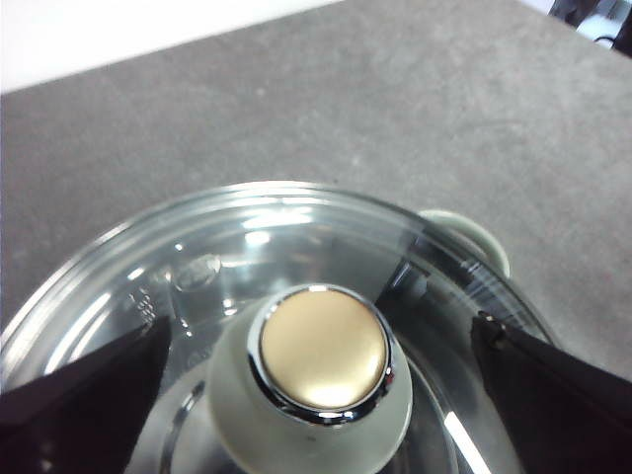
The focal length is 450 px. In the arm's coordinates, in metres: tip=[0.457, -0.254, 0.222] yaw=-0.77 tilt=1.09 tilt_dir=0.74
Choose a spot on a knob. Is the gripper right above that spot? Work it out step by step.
Knob: at (321, 360)
Where the gripper would land: (317, 350)
Gap right in the picture ≈ 0.001 m
Gap up in the picture ≈ -0.003 m
Picture right, in the arm's axes = (cos(yaw), sin(yaw)) = (cos(-0.77), sin(-0.77)) = (0.718, -0.696)
Picture up, in the arm's axes = (-sin(yaw), cos(yaw)) = (0.696, 0.718)
Move = gap right × picture right + gap up × picture up = 0.001 × (0.718, -0.696) + (-0.003) × (0.696, 0.718) = (-0.001, -0.003) m
New position = tip + move = (0.457, -0.254) + (-0.001, -0.003) = (0.456, -0.257) m
Length of the move = √((-0.001)² + (-0.003)²) = 0.003 m
Lined up (within 0.02 m)? 0.003 < 0.02, so yes
